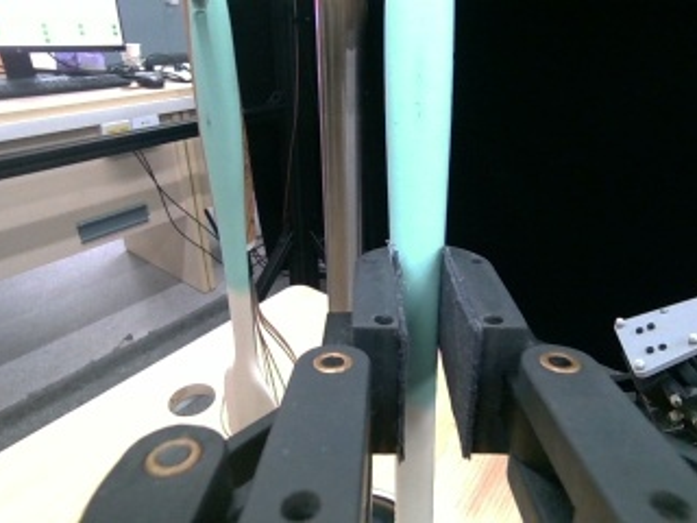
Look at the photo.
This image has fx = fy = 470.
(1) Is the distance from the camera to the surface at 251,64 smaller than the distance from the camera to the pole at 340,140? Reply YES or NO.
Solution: NO
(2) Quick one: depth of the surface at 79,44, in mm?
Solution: roughly 1520 millimetres
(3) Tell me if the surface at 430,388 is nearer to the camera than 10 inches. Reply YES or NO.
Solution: YES
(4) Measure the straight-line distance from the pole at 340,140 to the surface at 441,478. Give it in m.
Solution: roughly 0.355 metres
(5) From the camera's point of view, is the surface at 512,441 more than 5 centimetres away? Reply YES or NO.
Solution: YES
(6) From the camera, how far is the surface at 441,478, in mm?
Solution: roughly 431 millimetres
